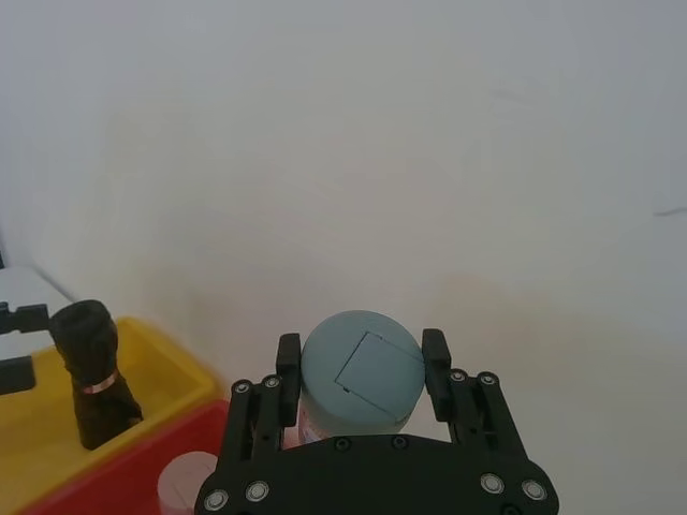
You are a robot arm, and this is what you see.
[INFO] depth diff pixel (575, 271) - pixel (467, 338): -48 mm
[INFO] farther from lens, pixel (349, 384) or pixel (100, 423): pixel (100, 423)
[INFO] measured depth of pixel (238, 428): 134 mm
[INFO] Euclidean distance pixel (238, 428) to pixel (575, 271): 173 mm
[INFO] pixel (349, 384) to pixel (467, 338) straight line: 123 mm
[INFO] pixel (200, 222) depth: 390 mm
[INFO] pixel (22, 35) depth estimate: 519 mm
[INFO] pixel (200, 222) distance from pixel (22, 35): 380 mm
